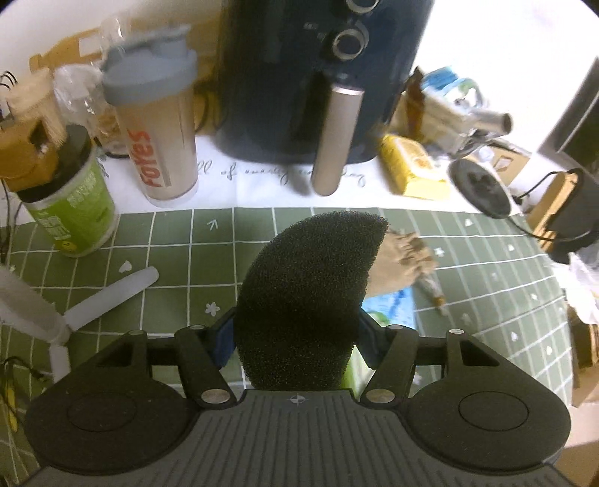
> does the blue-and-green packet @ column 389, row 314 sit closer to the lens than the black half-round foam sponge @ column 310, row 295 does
no
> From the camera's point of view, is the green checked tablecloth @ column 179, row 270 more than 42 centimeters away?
no
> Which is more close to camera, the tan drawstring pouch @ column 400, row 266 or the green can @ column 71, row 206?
the green can
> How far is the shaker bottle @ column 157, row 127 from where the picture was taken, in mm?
211 millimeters
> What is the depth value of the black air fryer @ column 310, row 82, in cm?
25.6 centimeters
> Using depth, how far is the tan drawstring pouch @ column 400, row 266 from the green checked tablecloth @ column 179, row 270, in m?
0.236 meters
